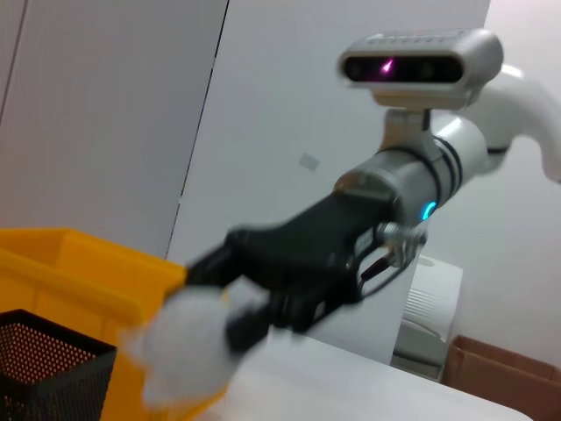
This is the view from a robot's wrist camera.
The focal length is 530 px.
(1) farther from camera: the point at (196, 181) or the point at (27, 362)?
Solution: I think the point at (196, 181).
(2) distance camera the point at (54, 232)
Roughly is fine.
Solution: Maybe 21 inches.
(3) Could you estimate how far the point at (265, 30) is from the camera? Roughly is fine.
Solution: Looks like 34 inches.
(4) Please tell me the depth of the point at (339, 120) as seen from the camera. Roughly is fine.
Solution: Around 33 inches.
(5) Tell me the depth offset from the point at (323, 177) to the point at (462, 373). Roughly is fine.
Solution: 58 inches more distance.
